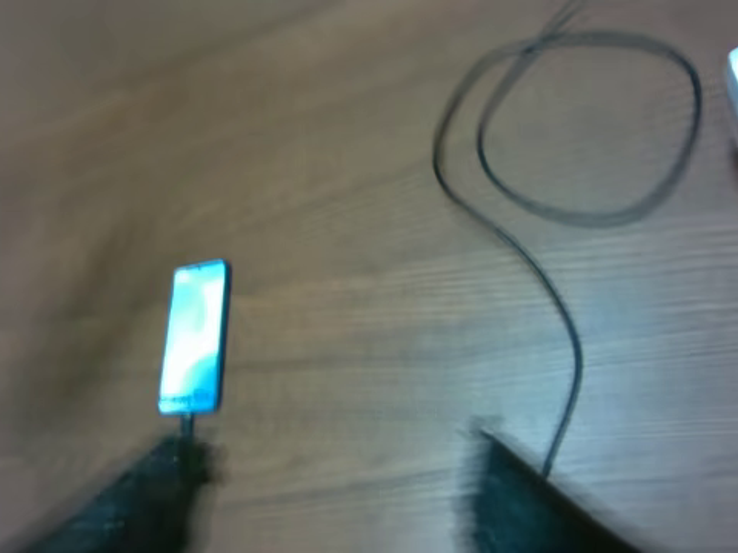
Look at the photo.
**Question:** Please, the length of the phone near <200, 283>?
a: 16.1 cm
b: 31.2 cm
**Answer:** a

